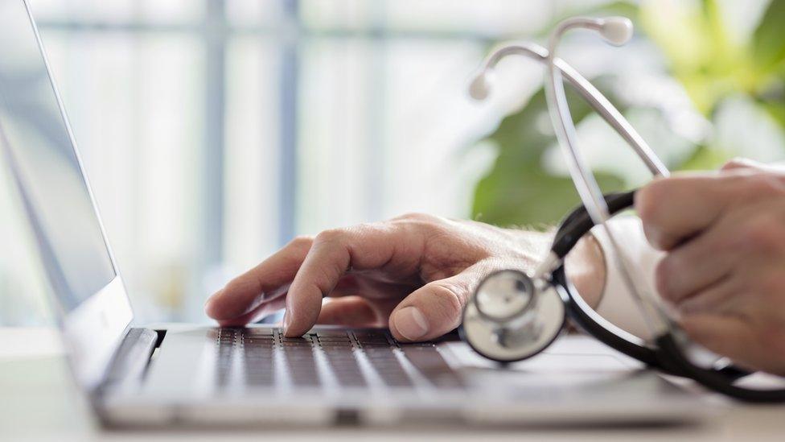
Hey, how wide's the stethoscope chest piece? 1.8 in
Estimate depth: the stethoscope chest piece. 21.6 in
